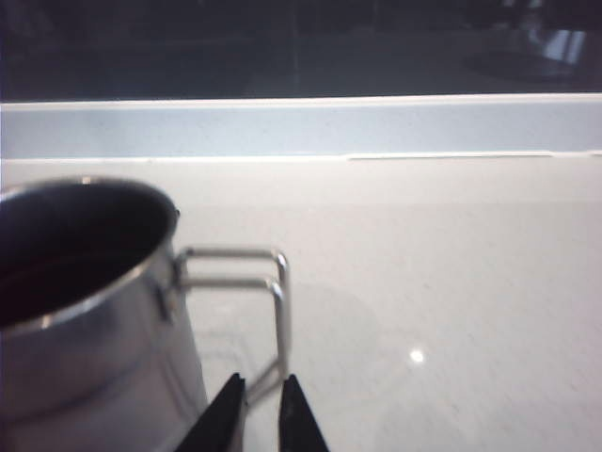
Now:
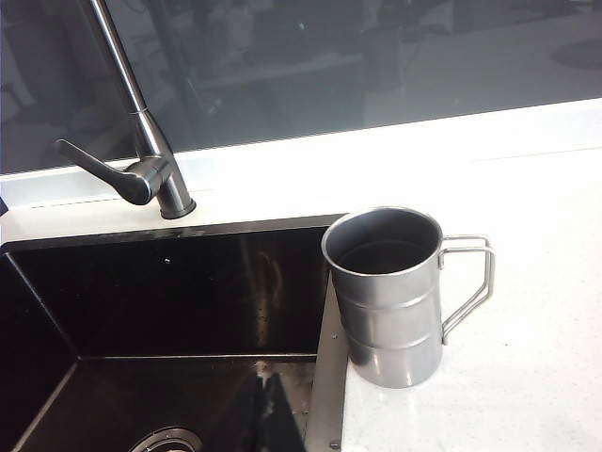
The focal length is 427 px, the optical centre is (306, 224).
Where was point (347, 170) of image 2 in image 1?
[190, 155]
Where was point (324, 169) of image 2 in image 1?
[157, 149]
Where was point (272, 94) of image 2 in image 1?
[81, 32]
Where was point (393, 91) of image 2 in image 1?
[255, 52]
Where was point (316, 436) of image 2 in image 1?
out of view
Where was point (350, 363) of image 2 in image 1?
out of view
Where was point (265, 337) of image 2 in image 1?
hidden
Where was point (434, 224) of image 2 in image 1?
[168, 219]
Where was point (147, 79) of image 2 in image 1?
out of view
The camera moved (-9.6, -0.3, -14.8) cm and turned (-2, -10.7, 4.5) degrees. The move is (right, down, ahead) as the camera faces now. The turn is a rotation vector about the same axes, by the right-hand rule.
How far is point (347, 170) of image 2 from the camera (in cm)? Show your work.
In image 1: (190, 155)
Lens distortion: small
With the camera's turn undone = (190, 155) rotated by (2, 10.7, -4.5) degrees = (266, 148)
Parallax in x = 266 - 347 = -81 px
Pixels from centre = 266 - 306 = -40 px
Depth = (focal length × move right - pixels from centre × move ahead) / parallax = (427 × (-9.6) - (-40) × (-14.8)) / (-81) = (-4099.2 - 592) / (-81) = -4691.2 / (-81) = 57.9 cm
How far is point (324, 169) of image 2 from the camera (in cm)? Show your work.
In image 1: (157, 149)
Lens distortion: small
With the camera's turn undone = (157, 149) rotated by (2, 10.7, -4.5) degrees = (236, 146)
Parallax in x = 236 - 324 = -88 px
Pixels from centre = 236 - 306 = -70 px
Depth = (focal length × move right - pixels from centre × move ahead) / parallax = (427 × (-9.6) - (-70) × (-14.8)) / (-88) = (-4099.2 - 1036) / (-88) = -5135.2 / (-88) = 58.4 cm
